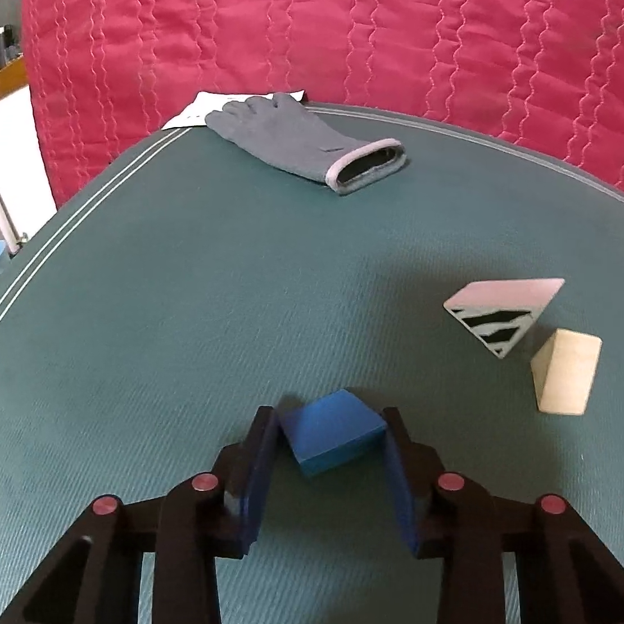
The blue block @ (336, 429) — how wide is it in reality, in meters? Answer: approximately 0.031 meters
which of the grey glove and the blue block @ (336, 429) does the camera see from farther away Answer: the grey glove
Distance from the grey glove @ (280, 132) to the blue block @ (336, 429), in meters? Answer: approximately 0.245 meters
